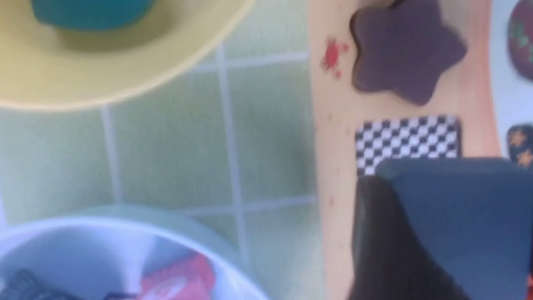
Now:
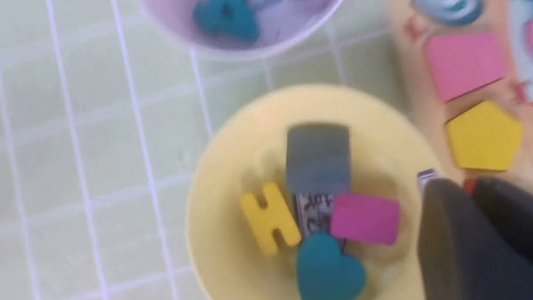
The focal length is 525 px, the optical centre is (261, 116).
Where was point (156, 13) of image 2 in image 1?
out of view
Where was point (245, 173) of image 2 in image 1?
out of view
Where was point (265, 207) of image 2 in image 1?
out of view
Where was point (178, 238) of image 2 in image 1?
out of view
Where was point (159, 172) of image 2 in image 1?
out of view
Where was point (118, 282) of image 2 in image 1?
out of view
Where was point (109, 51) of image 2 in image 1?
out of view
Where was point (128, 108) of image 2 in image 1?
out of view
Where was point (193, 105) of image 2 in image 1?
out of view
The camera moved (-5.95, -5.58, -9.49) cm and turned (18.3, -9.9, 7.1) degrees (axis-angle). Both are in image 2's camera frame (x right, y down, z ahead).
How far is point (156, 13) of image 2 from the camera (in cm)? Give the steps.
Match in image 1: out of view, so can't triangulate
Depth by eye ~ 27.6 cm
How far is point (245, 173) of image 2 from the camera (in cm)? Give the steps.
Match in image 1: out of view, so can't triangulate
Depth by eye ~ 28.9 cm
